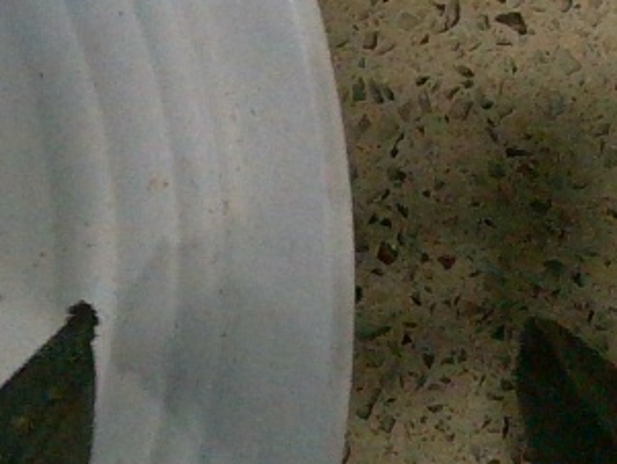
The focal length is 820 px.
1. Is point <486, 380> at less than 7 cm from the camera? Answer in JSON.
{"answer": false}
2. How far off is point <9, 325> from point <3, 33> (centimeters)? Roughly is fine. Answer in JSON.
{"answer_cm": 4}
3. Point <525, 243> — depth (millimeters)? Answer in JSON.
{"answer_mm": 112}
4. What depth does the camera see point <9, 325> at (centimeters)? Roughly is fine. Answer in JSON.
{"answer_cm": 11}
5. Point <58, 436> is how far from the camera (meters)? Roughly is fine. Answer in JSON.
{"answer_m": 0.08}
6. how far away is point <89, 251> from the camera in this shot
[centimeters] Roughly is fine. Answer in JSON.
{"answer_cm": 11}
